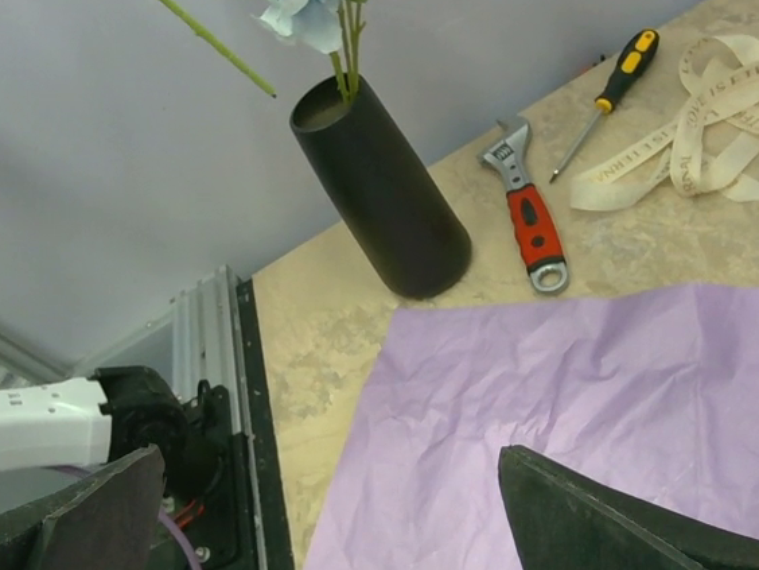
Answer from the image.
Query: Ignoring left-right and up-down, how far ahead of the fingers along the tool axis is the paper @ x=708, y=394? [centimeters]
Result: about 17.0 cm
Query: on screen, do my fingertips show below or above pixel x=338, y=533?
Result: above
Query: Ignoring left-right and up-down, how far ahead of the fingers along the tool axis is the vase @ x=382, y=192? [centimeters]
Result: about 34.5 cm
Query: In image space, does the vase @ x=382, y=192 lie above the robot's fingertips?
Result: yes
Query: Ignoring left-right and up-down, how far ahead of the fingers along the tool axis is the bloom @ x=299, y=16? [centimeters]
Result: about 31.0 cm
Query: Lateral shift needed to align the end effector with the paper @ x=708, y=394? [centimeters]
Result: right 25.8 cm
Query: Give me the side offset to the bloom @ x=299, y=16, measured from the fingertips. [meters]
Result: left 0.019 m
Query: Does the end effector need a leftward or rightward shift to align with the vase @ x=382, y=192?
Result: right
